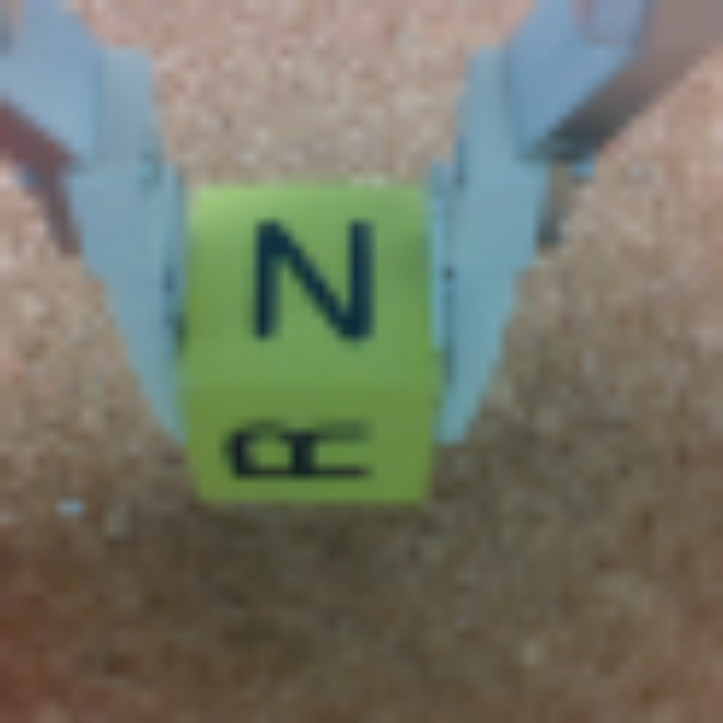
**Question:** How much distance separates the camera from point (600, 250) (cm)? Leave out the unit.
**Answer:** 24

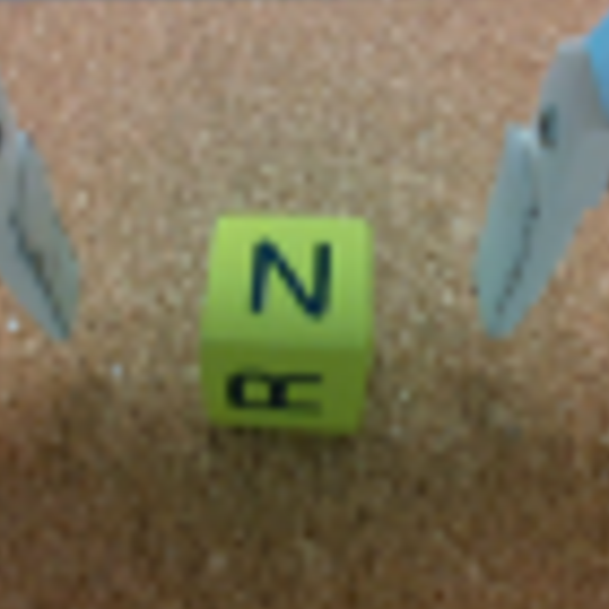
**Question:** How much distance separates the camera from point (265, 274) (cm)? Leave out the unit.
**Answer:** 19

